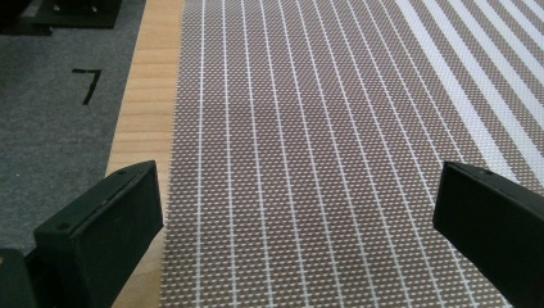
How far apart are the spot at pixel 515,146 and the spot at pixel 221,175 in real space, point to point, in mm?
152 mm

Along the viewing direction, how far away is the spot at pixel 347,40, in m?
0.176 m

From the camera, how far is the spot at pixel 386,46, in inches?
7.0 in

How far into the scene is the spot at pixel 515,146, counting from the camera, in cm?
14.5 cm

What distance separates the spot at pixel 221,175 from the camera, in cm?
12.1 cm

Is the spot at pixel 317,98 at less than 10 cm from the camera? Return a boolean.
false

